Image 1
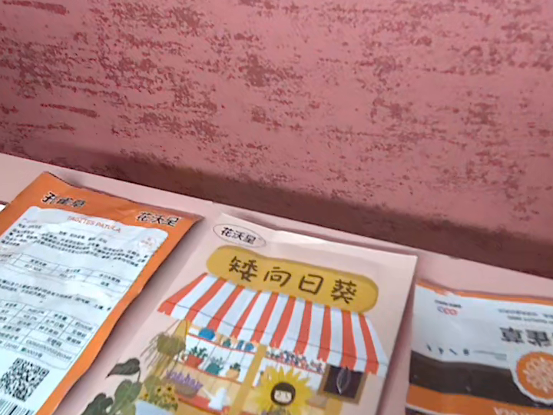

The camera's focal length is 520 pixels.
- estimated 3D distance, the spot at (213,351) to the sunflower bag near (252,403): 33 mm.
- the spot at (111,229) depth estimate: 299 mm.
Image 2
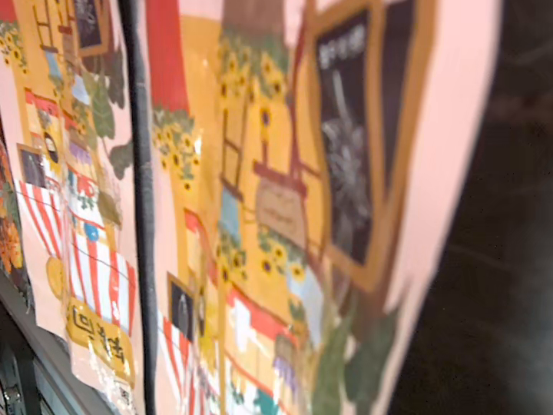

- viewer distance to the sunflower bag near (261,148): 103 mm.
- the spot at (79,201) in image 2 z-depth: 188 mm.
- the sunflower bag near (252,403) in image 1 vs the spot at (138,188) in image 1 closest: The sunflower bag near (252,403) in image 1.
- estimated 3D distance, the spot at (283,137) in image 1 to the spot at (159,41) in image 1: 122 mm.
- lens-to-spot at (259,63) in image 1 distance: 420 mm.
